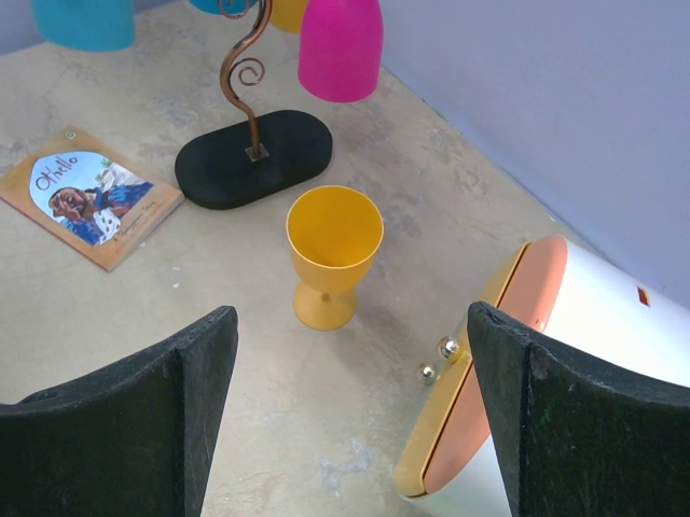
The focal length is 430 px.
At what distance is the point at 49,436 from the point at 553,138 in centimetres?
63.6

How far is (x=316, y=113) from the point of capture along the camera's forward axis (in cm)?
64.7

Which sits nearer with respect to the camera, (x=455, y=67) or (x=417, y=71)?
(x=455, y=67)

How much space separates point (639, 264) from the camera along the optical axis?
1.879 ft

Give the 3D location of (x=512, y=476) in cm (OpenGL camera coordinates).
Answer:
(4.2, -5.5, -10.9)

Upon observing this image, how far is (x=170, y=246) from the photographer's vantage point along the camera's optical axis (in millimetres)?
515

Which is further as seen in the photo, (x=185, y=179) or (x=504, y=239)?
(x=504, y=239)

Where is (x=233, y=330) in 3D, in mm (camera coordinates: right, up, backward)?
(-41, -23, -146)

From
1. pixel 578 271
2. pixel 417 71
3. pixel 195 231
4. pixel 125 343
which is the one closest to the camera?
pixel 578 271

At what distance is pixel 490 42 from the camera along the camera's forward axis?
56.9 cm

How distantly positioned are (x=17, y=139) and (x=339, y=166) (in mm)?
433

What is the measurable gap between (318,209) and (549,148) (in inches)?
14.93

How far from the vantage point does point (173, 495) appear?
96 mm

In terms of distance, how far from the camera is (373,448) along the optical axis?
43.6 cm

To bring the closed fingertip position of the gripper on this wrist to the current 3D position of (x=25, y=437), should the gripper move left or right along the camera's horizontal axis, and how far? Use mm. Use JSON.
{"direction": "left", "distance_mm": 41}

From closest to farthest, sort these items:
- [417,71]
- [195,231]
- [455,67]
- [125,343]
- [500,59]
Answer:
1. [125,343]
2. [195,231]
3. [500,59]
4. [455,67]
5. [417,71]

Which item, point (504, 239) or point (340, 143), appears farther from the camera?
point (340, 143)

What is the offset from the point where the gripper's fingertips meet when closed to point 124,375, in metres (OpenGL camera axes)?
(-0.046, -0.007, 0.063)

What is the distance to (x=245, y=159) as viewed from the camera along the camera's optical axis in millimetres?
567

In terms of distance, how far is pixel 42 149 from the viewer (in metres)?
0.550

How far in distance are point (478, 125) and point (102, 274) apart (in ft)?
1.845

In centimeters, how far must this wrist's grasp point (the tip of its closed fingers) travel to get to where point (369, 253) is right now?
23.9

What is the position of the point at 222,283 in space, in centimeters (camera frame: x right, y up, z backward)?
(-15.3, -2.3, -50.1)

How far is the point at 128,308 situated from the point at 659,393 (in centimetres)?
50.6

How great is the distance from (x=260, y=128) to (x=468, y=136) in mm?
321

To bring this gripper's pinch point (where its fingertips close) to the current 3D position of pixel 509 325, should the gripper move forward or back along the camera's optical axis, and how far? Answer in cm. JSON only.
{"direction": "back", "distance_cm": 3.4}

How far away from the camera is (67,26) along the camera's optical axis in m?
0.361
